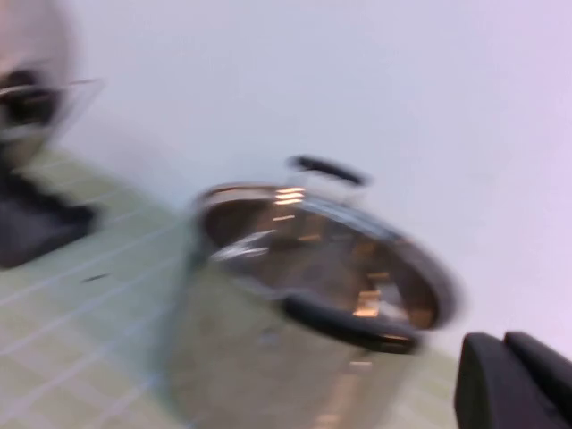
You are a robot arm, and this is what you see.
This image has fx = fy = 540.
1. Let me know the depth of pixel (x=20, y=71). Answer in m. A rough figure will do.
Approx. 0.52 m
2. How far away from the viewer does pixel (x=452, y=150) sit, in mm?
Approx. 549 mm
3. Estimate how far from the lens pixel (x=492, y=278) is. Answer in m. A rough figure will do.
Approx. 0.57 m
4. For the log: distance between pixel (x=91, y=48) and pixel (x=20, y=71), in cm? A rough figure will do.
Approx. 20 cm
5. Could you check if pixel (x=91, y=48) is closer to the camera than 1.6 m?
Yes
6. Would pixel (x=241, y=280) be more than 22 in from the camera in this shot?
No
